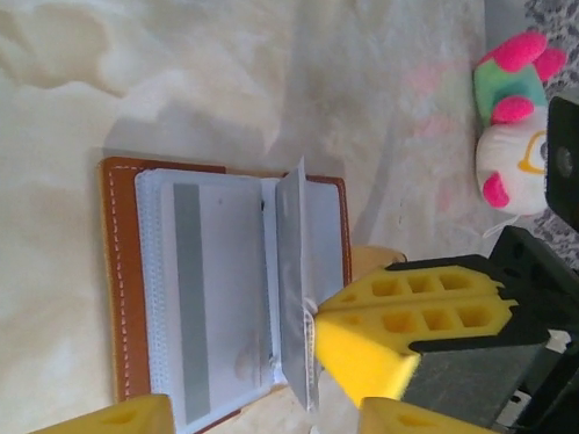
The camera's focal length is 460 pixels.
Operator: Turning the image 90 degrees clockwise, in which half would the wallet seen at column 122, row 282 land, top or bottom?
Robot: top
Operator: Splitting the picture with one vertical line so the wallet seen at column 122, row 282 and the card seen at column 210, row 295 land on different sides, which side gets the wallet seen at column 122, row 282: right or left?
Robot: left
